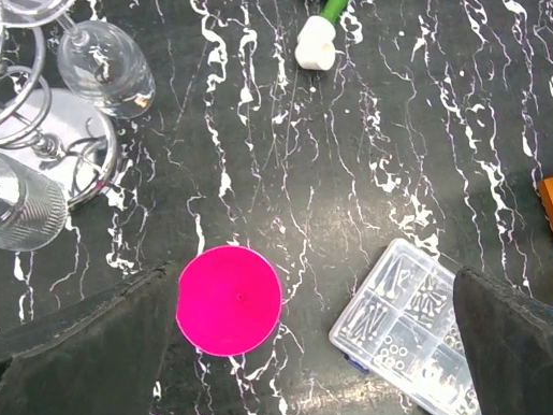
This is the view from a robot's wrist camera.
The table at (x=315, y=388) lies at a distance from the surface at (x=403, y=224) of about 21.0 cm.
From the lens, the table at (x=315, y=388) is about 50.4 cm away.
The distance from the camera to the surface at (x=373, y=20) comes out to 57.7 cm.
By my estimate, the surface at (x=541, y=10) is 57.8 cm from the camera.
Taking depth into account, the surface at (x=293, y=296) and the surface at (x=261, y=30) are 32.2 cm apart.
